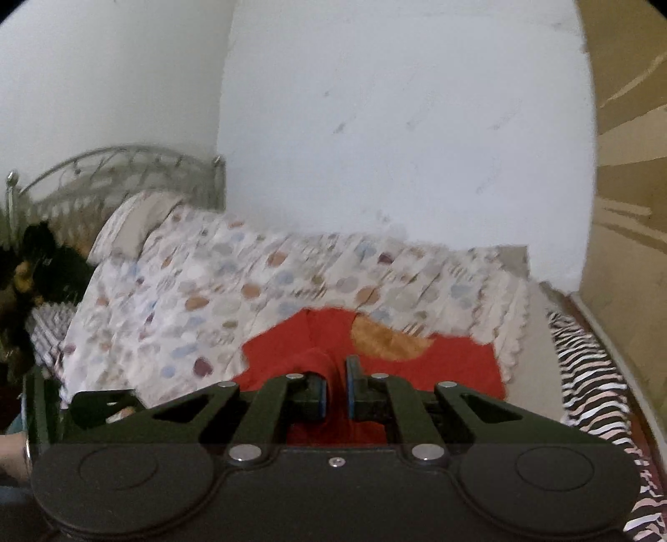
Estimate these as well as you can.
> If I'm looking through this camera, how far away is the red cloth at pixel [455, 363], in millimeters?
Roughly 512 mm.
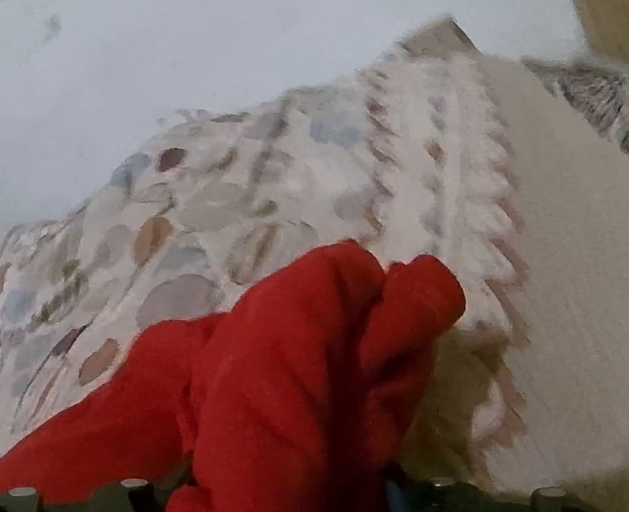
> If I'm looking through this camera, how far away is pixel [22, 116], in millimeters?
Roughly 1504 mm.
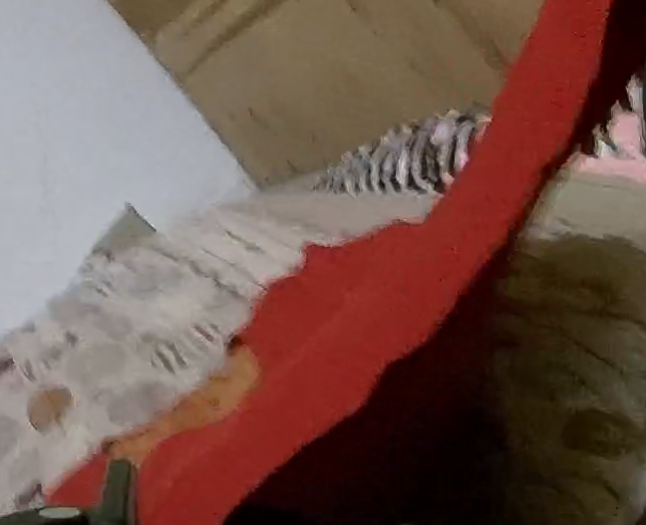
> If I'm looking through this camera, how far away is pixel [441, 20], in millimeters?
Roughly 1143 mm.
